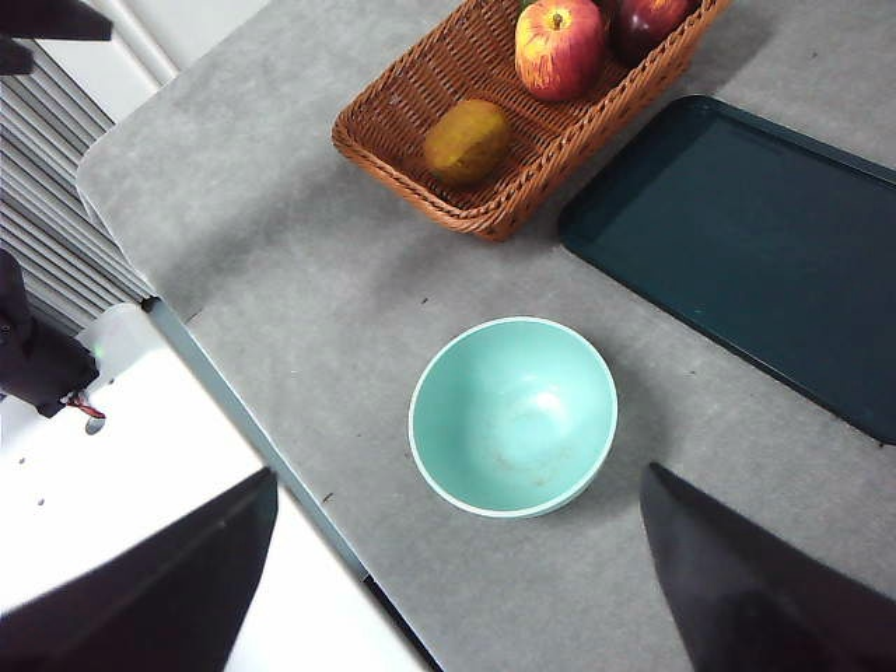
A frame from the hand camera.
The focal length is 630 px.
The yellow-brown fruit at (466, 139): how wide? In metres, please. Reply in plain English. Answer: For the yellow-brown fruit at (466, 139), the width is 0.070 m.
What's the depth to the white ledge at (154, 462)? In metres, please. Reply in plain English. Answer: The white ledge at (154, 462) sits 0.478 m from the camera.
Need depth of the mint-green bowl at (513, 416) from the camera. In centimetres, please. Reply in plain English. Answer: The estimated depth of the mint-green bowl at (513, 416) from the camera is 41.0 cm.
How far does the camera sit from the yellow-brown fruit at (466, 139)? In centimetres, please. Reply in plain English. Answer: The camera sees the yellow-brown fruit at (466, 139) at a depth of 46.9 cm.
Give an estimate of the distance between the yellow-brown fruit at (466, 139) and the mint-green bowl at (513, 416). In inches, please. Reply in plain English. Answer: A string stretched from the yellow-brown fruit at (466, 139) to the mint-green bowl at (513, 416) would measure 8.2 in.
